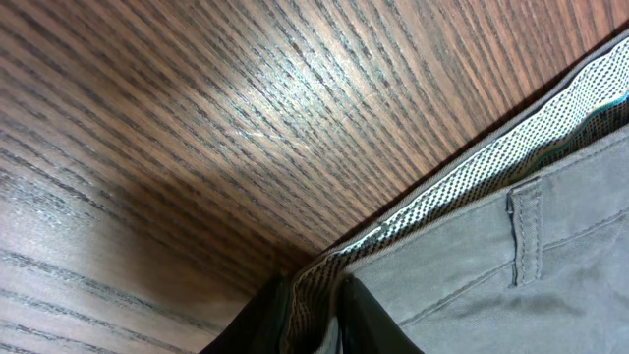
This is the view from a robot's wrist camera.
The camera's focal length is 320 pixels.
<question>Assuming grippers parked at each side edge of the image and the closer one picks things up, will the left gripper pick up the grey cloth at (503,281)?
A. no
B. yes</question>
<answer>A</answer>
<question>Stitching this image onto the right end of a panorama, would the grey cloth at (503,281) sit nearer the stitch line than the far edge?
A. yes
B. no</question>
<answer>B</answer>
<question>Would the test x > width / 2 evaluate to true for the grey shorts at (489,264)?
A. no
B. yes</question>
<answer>B</answer>
